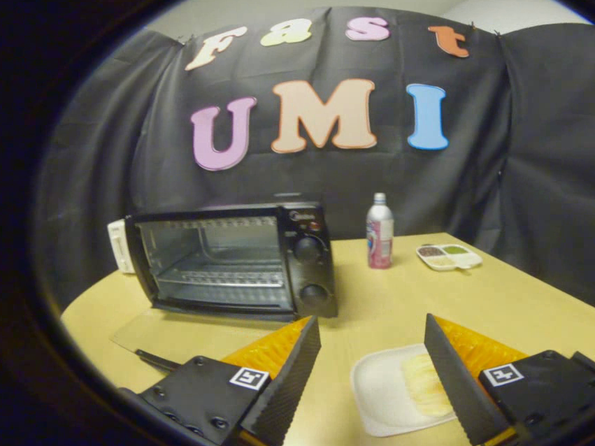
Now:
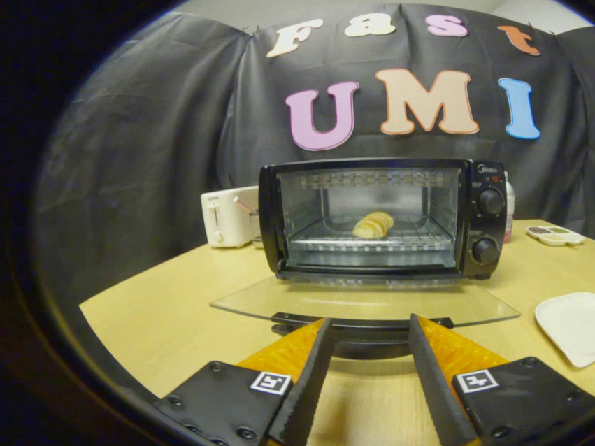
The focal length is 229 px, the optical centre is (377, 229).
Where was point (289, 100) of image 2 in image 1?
[194, 117]
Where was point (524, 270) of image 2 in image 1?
[386, 305]
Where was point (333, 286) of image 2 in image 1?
[197, 319]
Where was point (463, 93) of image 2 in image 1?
[364, 103]
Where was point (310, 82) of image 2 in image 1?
[214, 97]
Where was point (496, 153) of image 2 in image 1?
[394, 167]
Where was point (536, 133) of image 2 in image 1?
[443, 143]
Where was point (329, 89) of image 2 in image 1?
[229, 105]
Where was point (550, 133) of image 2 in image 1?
[461, 141]
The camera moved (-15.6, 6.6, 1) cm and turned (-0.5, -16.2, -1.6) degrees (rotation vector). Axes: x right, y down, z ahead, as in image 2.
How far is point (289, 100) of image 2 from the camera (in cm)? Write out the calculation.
Same point in image 1: (194, 117)
Lens distortion: too large to triangulate
Estimated depth: about 70.3 cm
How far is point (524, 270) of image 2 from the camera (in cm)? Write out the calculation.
Same point in image 1: (386, 305)
Lens distortion: too large to triangulate
Estimated depth: about 35.4 cm
